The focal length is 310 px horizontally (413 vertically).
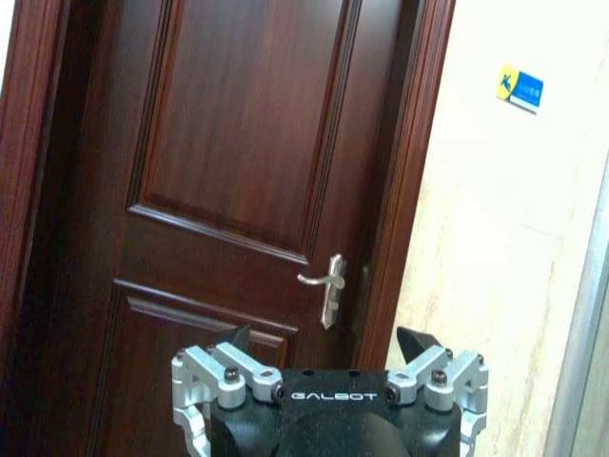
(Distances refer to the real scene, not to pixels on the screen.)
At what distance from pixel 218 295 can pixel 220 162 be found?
0.242m

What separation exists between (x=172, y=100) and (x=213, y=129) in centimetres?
10.4

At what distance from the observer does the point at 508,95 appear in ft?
2.492

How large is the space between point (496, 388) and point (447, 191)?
0.407m

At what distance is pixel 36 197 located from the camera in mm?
592

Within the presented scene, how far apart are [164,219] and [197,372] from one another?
2.106 ft

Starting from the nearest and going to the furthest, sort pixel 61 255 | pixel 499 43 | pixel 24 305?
pixel 24 305 → pixel 61 255 → pixel 499 43

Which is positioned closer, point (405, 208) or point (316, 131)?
point (405, 208)

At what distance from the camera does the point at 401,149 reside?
2.316 ft

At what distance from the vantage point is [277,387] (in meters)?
0.134

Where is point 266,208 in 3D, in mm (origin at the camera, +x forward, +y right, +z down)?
(765, -105, -46)

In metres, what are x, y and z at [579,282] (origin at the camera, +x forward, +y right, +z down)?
(0.821, 0.720, 0.099)

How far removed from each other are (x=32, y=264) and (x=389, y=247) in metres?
0.737

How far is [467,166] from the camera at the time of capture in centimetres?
74.7

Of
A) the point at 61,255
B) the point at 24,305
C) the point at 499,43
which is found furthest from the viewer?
the point at 499,43

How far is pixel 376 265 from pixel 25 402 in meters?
0.792

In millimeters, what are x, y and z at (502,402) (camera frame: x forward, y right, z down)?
(798, 502, 330)

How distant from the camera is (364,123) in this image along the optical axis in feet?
2.617

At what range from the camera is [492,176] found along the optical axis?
0.760m

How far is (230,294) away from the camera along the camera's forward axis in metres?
0.756

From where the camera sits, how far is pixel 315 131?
0.779 meters

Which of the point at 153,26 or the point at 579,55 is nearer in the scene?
the point at 153,26
